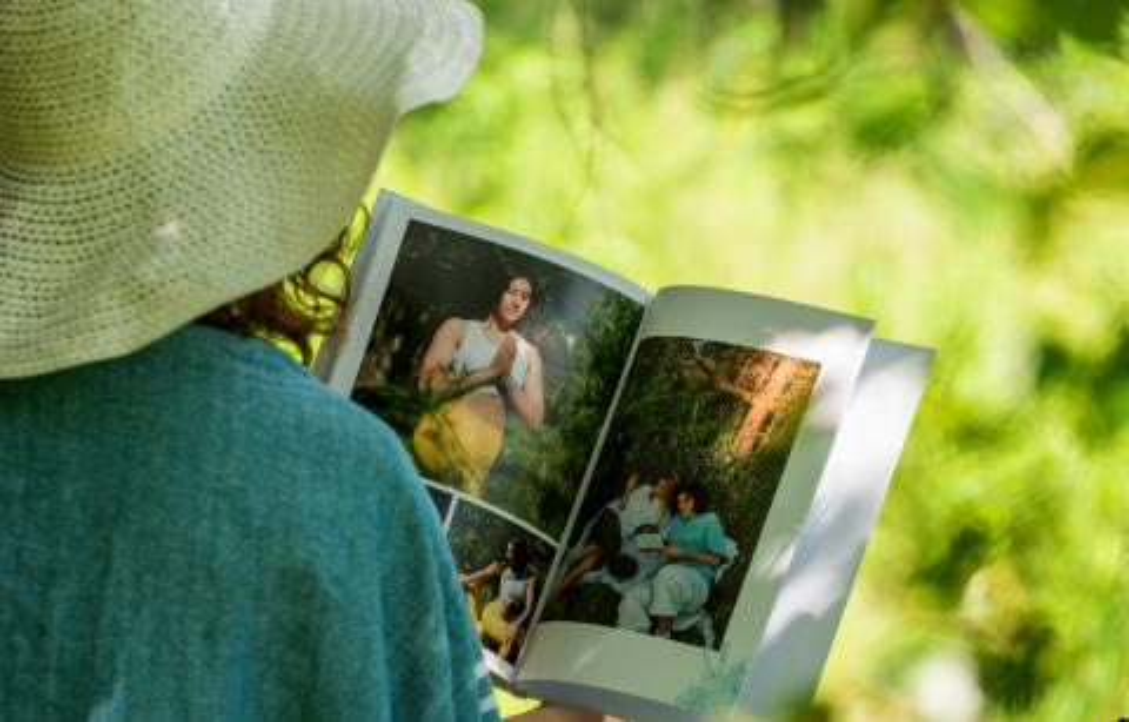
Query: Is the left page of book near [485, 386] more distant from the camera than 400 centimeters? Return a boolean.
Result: false
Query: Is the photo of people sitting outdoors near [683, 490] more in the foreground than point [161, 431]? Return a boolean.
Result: false
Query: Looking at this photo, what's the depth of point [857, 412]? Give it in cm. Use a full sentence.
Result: The distance between the lens and point [857, 412] is 168.8 centimeters.
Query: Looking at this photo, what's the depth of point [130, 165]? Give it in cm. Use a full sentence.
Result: The camera sees point [130, 165] at a depth of 136.8 centimeters.
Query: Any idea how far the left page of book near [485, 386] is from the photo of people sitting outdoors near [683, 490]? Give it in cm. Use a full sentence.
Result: Between the left page of book near [485, 386] and the photo of people sitting outdoors near [683, 490], the distance is 13.7 centimeters.
